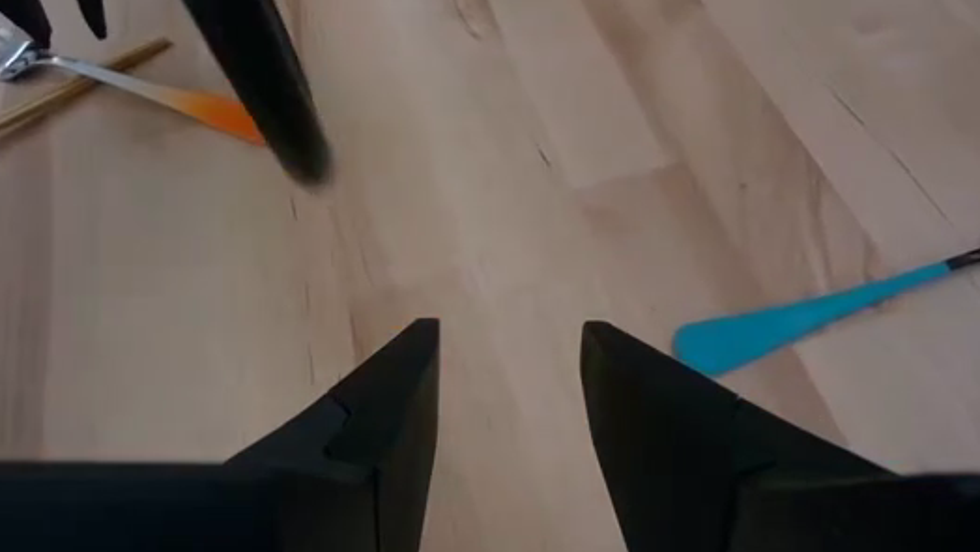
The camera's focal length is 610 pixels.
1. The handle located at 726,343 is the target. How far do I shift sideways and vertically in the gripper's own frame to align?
Right by 7.6cm, down by 4.2cm.
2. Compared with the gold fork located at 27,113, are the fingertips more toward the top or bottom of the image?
Bottom.
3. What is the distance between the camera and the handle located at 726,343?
19.9cm.
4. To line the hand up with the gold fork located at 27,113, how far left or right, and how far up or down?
Left by 20.9cm, up by 2.1cm.
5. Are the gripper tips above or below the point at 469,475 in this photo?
Above.
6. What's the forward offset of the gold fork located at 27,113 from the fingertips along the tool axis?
17.9cm.
